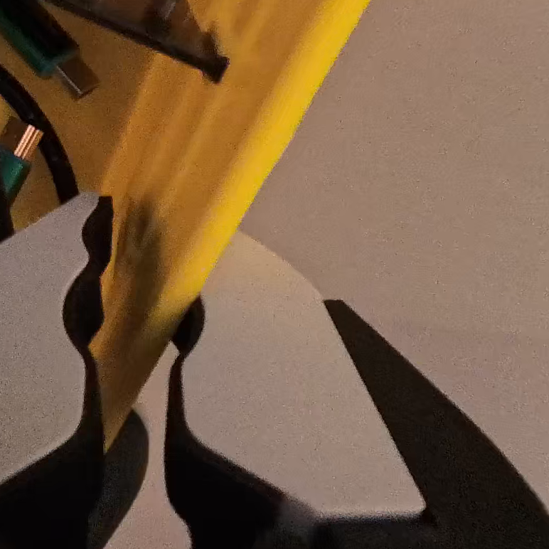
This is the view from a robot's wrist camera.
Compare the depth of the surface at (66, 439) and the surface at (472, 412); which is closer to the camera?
surface at (66, 439)
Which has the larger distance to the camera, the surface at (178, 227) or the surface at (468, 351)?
surface at (468, 351)
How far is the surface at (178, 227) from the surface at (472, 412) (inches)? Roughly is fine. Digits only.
8
